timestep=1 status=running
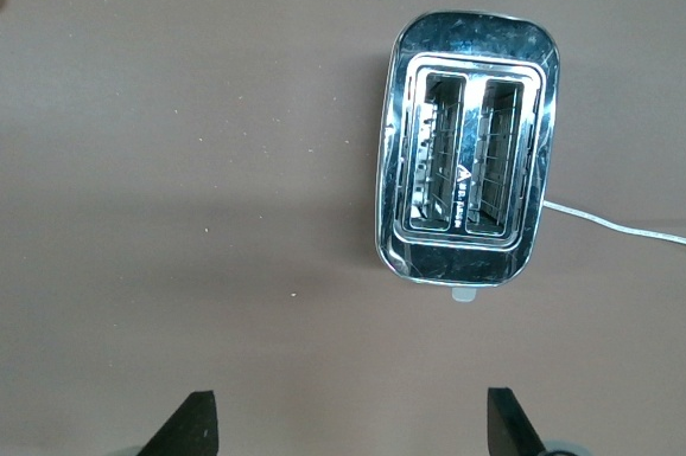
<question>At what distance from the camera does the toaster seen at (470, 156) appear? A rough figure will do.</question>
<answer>419 millimeters</answer>
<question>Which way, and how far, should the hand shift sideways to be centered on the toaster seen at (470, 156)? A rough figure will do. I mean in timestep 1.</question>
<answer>right by 93 millimeters</answer>
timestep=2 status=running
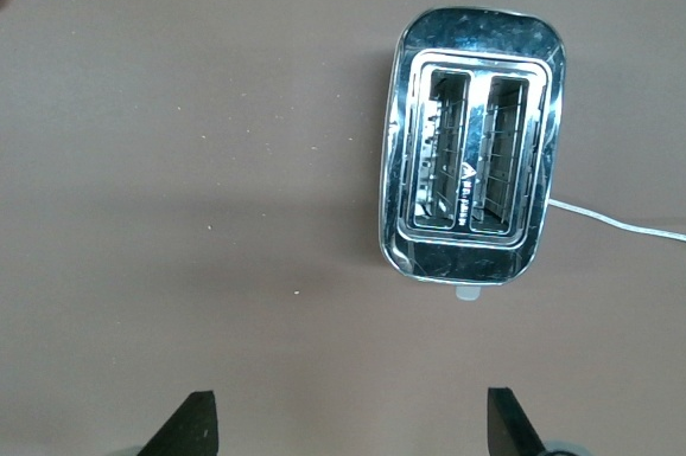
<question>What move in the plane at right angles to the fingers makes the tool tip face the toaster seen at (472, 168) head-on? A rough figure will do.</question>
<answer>right by 95 millimeters, up by 86 millimeters</answer>
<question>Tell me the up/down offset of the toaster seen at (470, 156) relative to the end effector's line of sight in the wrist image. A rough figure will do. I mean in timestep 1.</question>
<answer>up by 97 millimeters</answer>
